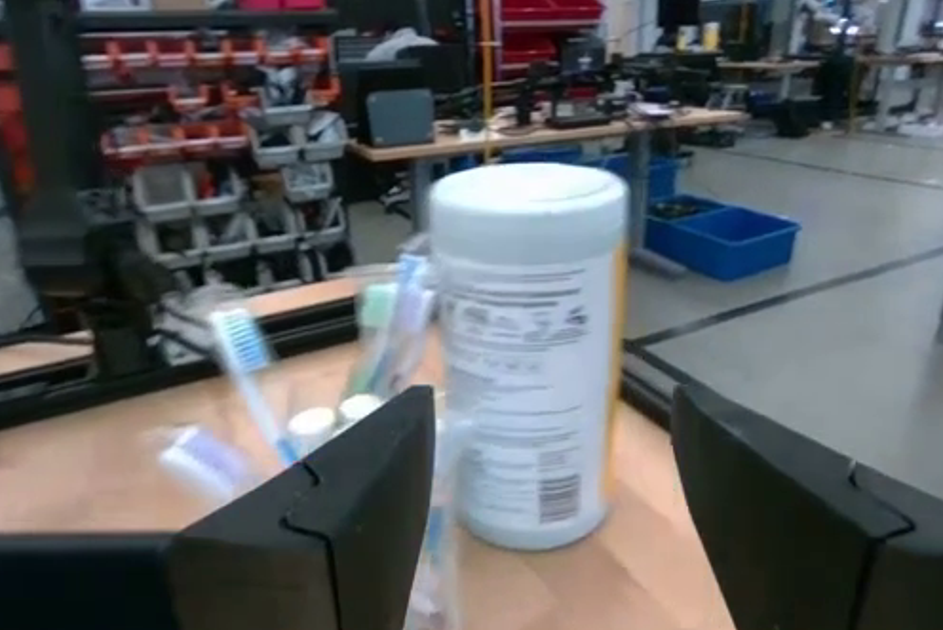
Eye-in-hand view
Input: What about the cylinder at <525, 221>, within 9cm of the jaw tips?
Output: no
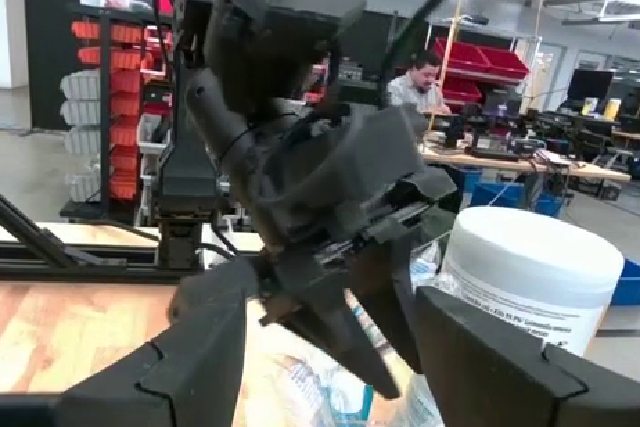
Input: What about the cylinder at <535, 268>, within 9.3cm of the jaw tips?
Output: no
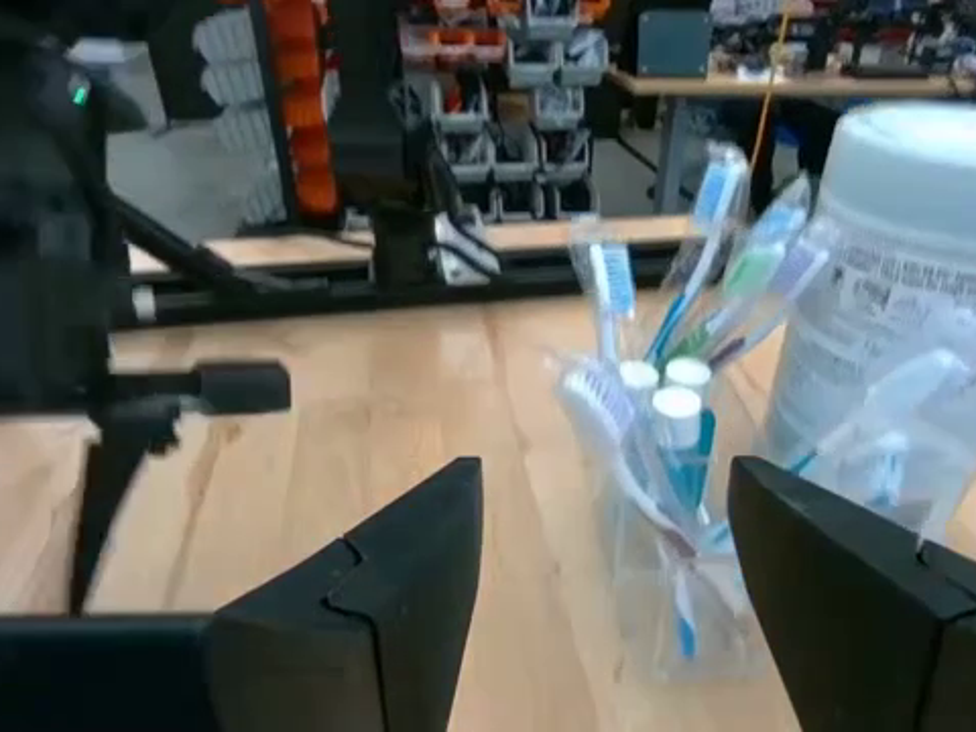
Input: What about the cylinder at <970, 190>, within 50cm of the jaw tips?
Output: yes
